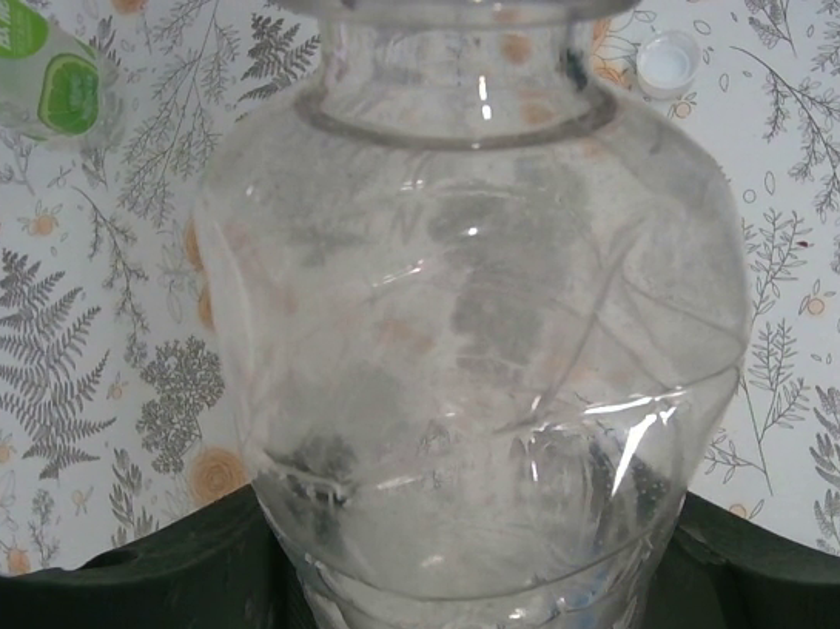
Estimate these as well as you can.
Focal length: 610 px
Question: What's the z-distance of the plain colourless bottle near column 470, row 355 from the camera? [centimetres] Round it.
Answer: 33 centimetres.

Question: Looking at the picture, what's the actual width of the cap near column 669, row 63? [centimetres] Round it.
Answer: That'd be about 3 centimetres.

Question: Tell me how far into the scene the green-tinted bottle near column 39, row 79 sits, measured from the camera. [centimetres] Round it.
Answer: Roughly 32 centimetres from the viewpoint.

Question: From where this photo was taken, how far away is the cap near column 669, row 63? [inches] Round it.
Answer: Depth: 12 inches.

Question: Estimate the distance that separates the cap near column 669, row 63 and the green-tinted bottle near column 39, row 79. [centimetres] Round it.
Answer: Close to 34 centimetres.

